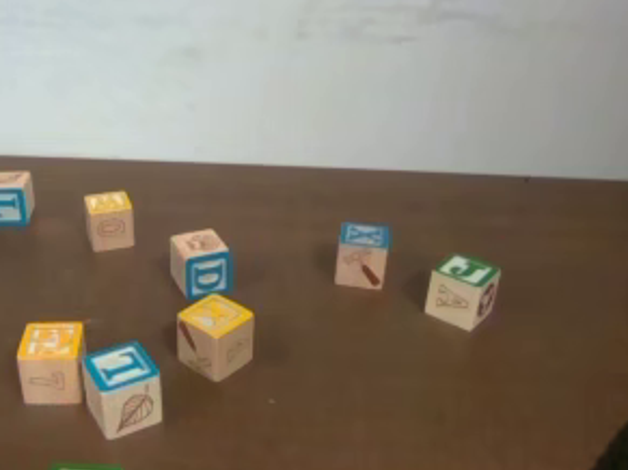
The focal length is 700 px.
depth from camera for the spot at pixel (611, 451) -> I'd estimate 9.7 centimeters.
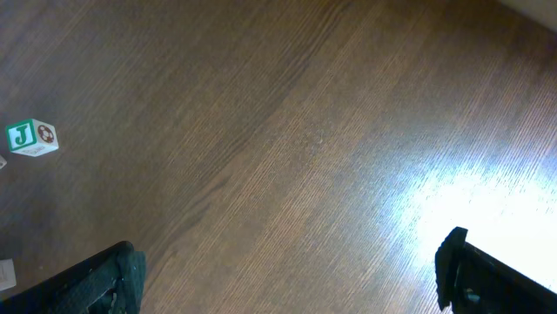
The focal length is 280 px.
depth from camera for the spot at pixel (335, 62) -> I'd estimate 34.4 centimeters.
